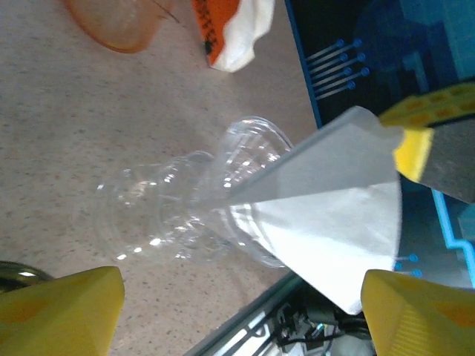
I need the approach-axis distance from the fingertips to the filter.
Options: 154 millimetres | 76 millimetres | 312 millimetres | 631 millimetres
76 millimetres
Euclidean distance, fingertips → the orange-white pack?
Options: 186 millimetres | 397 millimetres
397 millimetres
